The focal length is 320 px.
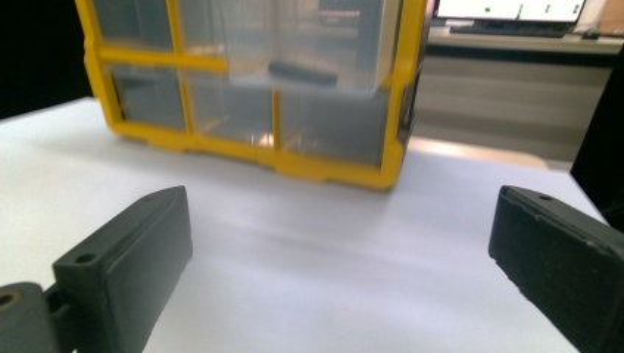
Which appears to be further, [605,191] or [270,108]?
[605,191]

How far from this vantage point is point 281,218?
28.9 cm

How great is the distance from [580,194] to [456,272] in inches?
8.09

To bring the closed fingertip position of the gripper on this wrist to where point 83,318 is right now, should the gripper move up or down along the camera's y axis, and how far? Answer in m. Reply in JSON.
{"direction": "down", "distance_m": 0.020}

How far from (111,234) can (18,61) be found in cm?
115.9

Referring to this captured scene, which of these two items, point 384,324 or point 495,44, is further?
point 495,44

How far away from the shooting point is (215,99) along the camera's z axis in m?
0.367

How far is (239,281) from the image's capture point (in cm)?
22.5

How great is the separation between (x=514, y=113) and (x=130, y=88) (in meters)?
1.526

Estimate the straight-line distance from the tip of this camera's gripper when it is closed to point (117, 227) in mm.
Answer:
67

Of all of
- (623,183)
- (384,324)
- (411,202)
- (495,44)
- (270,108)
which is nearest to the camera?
(384,324)

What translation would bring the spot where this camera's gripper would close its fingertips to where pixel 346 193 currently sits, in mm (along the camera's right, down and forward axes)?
(27, 11, 214)

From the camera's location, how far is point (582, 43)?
987 millimetres

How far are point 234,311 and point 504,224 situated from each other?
0.172 metres

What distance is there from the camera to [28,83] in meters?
0.905

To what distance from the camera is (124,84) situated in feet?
1.352

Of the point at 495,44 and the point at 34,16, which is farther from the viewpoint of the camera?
the point at 495,44

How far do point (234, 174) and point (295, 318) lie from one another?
0.652ft

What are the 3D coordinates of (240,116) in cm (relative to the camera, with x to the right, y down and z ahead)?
(-8.1, -6.7, 36.5)

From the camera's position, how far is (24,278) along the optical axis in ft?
0.732

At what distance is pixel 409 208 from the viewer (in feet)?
1.000

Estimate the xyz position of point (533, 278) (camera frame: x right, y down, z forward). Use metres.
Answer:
(0.053, 0.025, 0.076)

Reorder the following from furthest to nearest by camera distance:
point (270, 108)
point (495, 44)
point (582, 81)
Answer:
point (582, 81) → point (495, 44) → point (270, 108)

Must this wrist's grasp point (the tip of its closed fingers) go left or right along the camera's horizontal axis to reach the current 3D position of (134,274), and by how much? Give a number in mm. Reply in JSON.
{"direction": "left", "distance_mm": 45}

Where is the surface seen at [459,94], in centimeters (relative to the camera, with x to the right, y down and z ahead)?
(67.3, -36.9, 144.4)

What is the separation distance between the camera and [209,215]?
29.1cm

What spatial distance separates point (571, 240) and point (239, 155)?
0.342 metres
